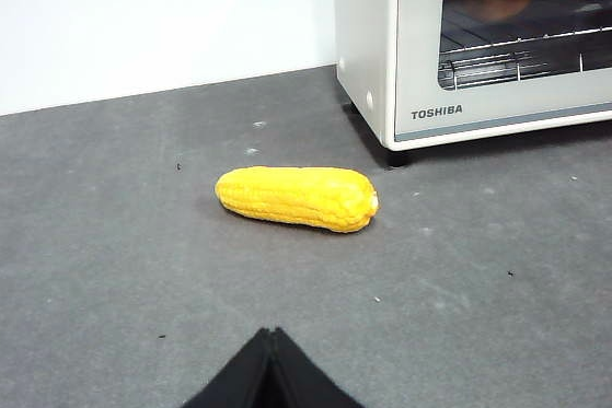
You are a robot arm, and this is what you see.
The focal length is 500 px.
Q1. Is the yellow ridged corn cob small enough across to fit a 2 centimeters opening? Yes or no?
A1. no

Q2. So how far away from us is the yellow ridged corn cob in this picture? No need to be exact.
A2. 34 centimeters

